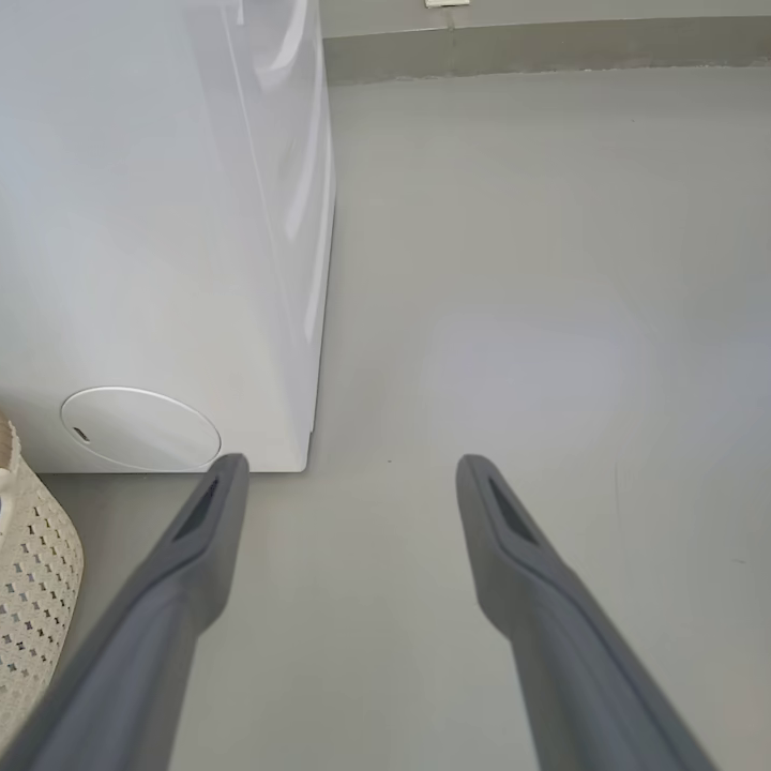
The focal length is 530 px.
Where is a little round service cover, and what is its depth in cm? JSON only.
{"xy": [141, 428], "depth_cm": 34.0}
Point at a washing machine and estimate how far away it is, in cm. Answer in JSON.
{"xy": [78, 215], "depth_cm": 21.3}
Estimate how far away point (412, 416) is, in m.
0.426
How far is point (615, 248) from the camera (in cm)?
52.0
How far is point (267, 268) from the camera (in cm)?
25.6
